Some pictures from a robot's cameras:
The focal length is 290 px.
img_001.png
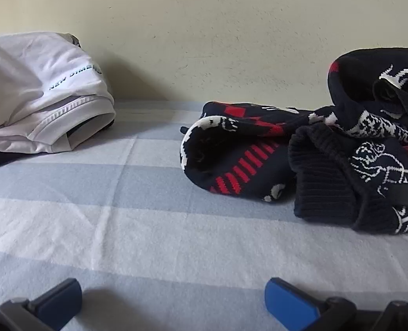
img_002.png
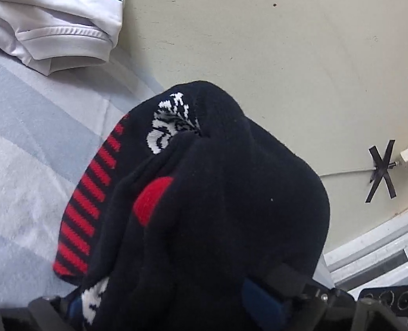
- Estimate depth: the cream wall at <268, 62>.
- 0.446 m
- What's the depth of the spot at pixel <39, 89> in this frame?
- 0.196 m
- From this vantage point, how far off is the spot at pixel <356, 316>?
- 0.076 m
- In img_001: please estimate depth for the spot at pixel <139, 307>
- 0.132 m
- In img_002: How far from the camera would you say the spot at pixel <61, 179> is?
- 0.168 m
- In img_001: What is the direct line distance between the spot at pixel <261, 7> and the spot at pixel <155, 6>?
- 0.160 m
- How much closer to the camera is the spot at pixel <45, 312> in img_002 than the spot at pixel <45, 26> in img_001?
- 0.334 m
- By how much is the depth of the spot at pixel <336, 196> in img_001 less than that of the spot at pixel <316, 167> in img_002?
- 0.409 m
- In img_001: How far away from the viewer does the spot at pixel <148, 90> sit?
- 0.469 m
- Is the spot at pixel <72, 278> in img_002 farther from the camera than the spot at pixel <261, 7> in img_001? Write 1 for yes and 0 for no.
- 0
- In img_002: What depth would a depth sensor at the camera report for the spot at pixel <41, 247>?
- 0.130 m
